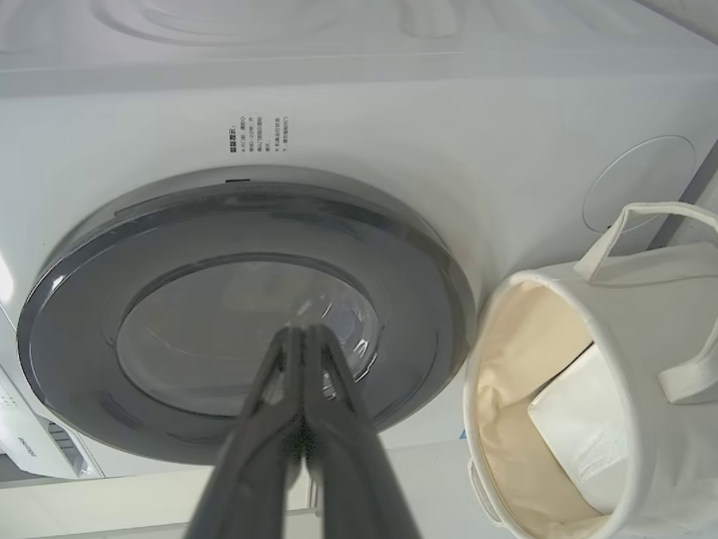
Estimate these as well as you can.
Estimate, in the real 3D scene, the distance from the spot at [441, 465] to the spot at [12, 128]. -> roughly 52.1 in
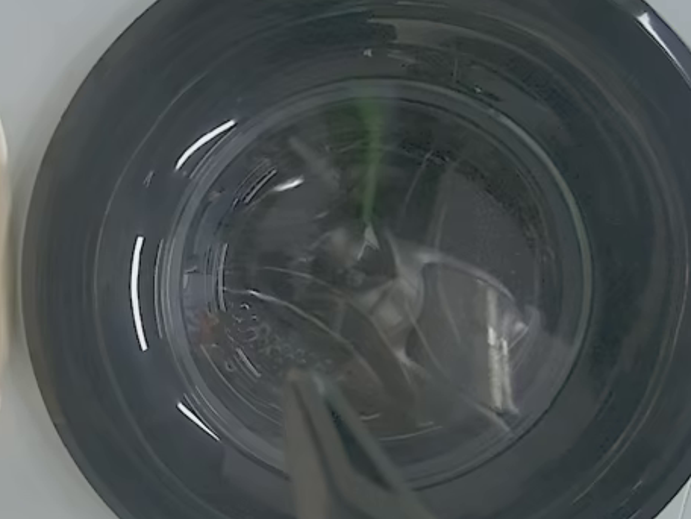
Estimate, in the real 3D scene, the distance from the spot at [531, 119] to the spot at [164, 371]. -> roughly 11.9 in
